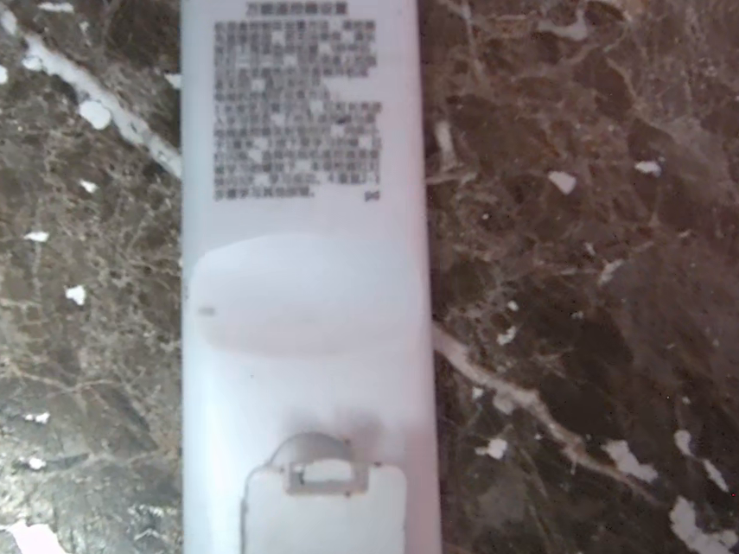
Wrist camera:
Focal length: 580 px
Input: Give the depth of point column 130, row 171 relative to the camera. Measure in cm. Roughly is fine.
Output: 14
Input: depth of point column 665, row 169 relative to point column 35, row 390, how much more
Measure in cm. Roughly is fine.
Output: 2
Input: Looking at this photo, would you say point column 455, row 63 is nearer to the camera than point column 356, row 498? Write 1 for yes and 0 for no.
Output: 0
